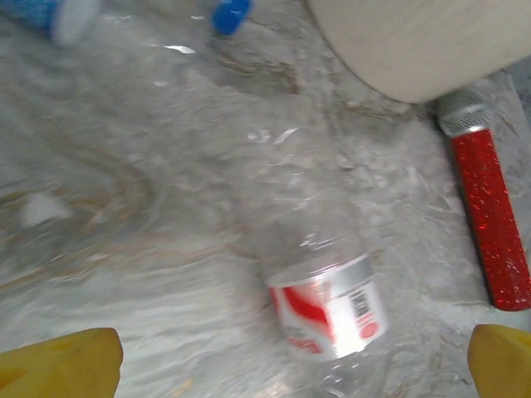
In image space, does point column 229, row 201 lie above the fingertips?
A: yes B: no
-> A: yes
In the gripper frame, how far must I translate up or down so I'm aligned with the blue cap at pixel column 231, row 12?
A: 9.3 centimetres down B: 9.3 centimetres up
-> B: 9.3 centimetres up
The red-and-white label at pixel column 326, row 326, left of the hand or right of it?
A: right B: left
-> A: right
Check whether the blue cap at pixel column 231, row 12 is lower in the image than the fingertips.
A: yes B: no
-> B: no
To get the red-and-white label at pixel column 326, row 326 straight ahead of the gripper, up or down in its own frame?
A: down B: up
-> A: down
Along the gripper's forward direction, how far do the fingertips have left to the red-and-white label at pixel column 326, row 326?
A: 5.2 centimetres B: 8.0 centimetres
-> B: 8.0 centimetres
